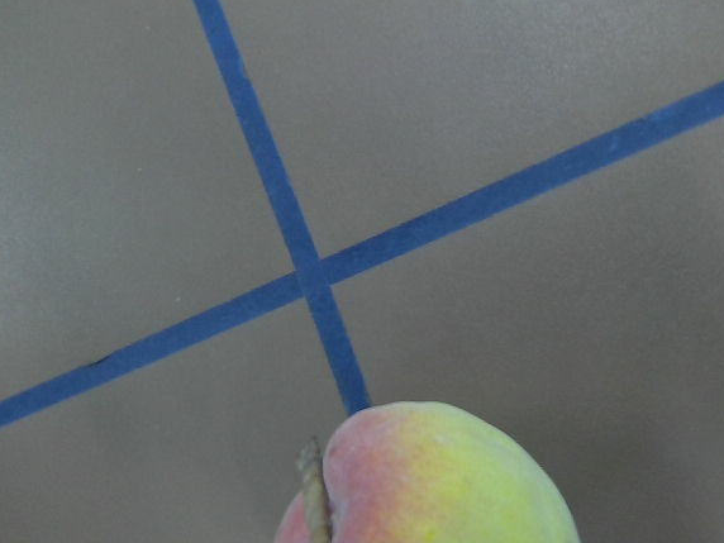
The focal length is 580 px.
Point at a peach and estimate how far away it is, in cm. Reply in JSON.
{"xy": [441, 501], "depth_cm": 12.9}
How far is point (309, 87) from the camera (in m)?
0.216
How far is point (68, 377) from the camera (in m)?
0.235
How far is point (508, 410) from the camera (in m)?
0.190
